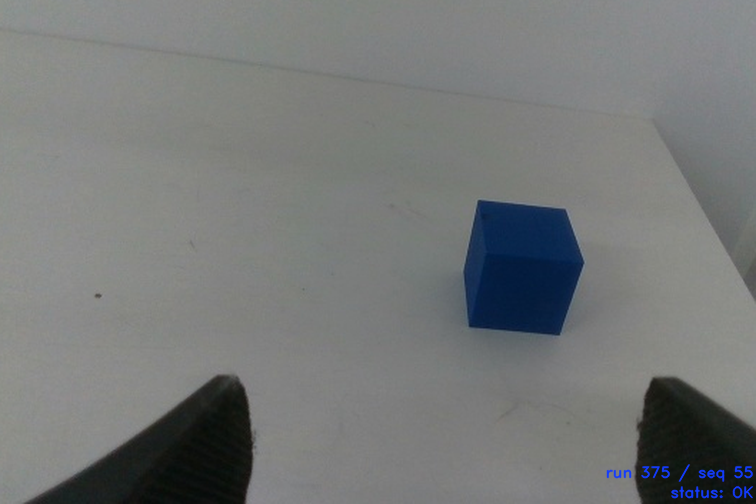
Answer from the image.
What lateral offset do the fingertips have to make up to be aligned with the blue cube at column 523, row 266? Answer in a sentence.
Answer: Compared with the fingertips, the blue cube at column 523, row 266 sits off to the side by 1.9 inches right.
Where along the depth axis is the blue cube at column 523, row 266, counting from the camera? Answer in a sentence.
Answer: The blue cube at column 523, row 266 has a depth from the camera of 13.0 inches.
